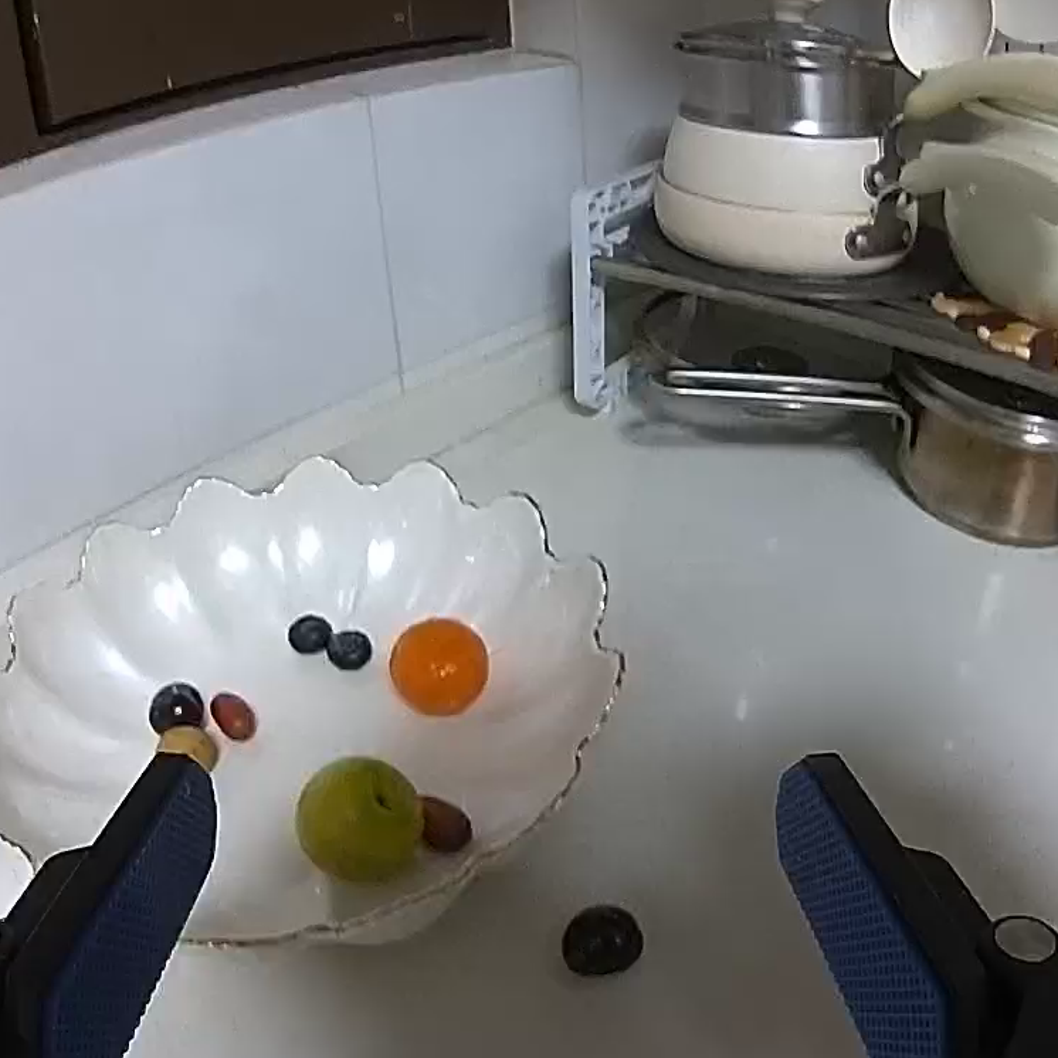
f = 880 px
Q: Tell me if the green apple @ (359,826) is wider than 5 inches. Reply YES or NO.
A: NO
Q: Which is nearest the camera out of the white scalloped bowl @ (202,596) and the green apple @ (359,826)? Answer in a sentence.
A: Comparing the white scalloped bowl @ (202,596) and the green apple @ (359,826), the smaller distance from the camera belongs to the green apple.
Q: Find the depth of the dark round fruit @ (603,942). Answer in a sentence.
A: Seen from the camera, the dark round fruit @ (603,942) lies at a depth of 282 millimeters.
